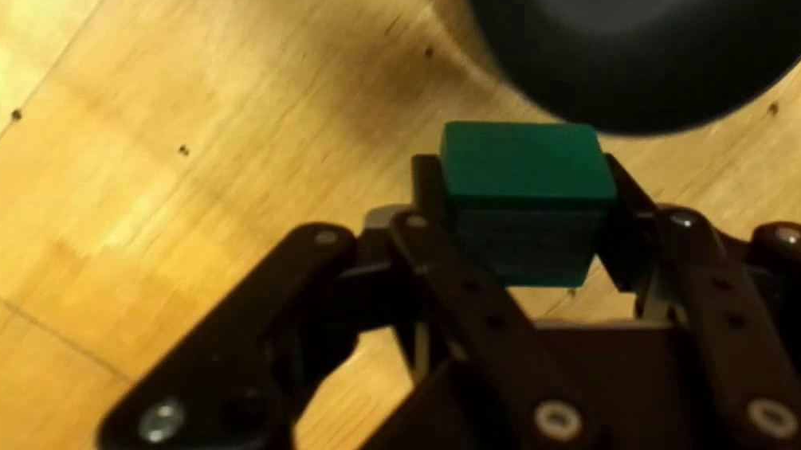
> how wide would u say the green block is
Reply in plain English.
The green block is roughly 0.040 m across.
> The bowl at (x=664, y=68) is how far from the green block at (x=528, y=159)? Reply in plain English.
The estimated distance from the bowl to the green block is 0.229 m.
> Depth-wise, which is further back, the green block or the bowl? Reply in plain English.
Of the green block and the bowl, the more remote from the camera is the bowl.
